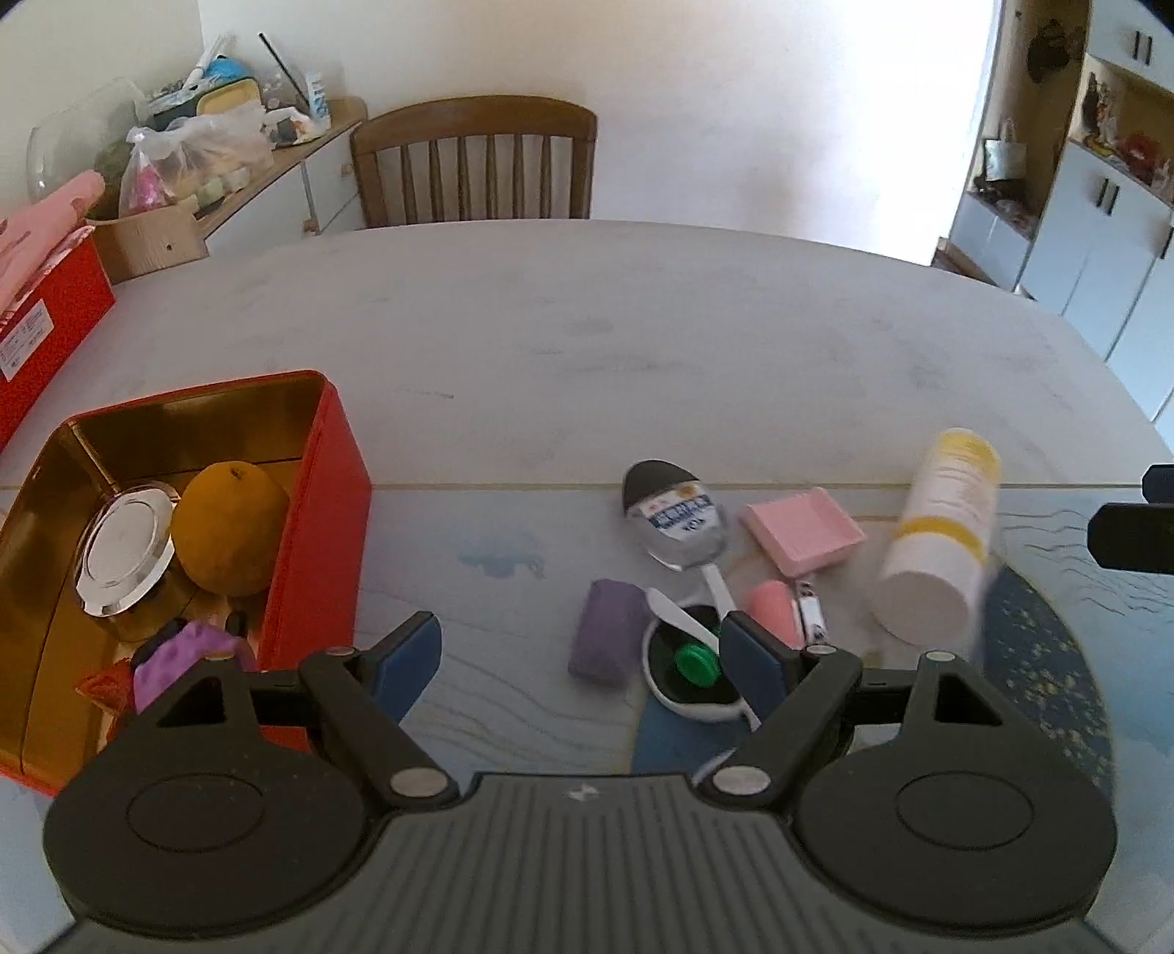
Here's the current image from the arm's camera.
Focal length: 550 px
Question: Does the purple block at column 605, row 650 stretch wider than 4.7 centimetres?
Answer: No.

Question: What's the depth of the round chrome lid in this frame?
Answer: 17.9 centimetres.

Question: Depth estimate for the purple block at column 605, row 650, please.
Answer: 18.6 centimetres.

